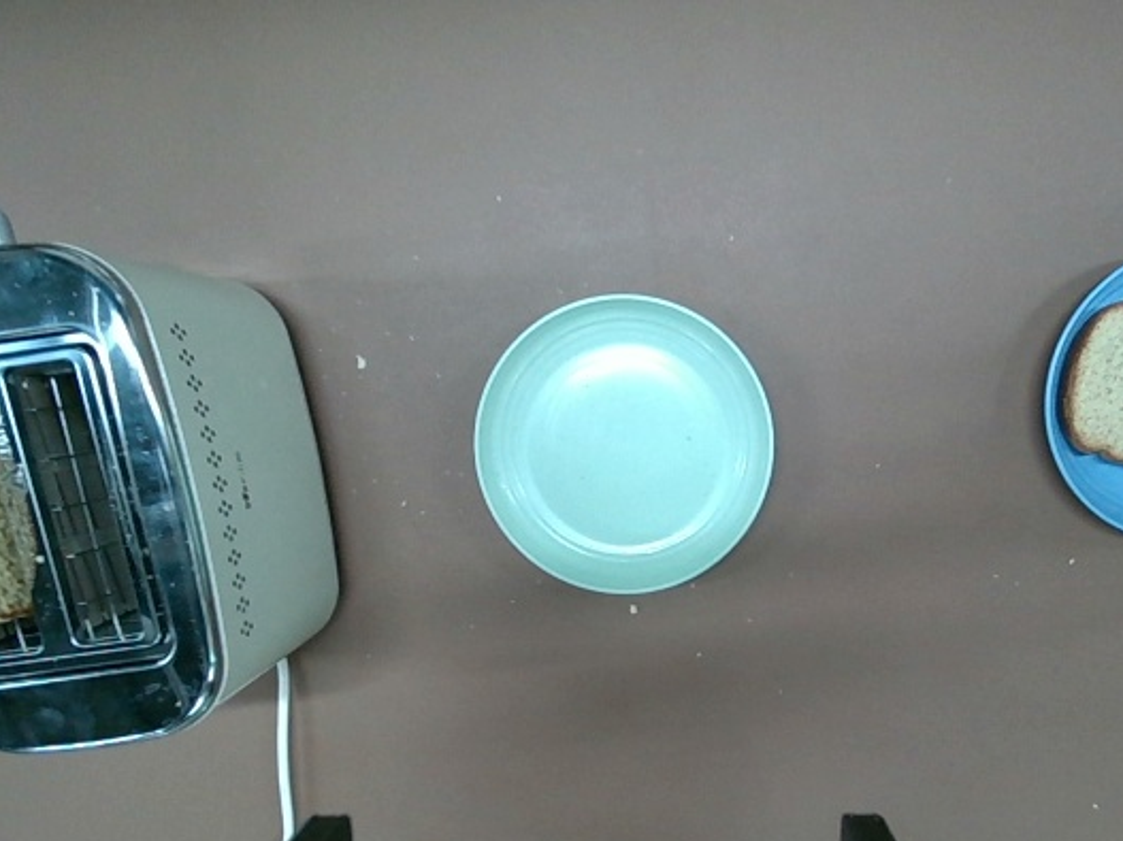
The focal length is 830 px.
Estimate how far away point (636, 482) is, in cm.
56.6
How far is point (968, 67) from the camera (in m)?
0.524
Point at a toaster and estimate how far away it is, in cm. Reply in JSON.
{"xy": [137, 501], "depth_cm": 39.5}
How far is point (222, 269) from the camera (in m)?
0.550
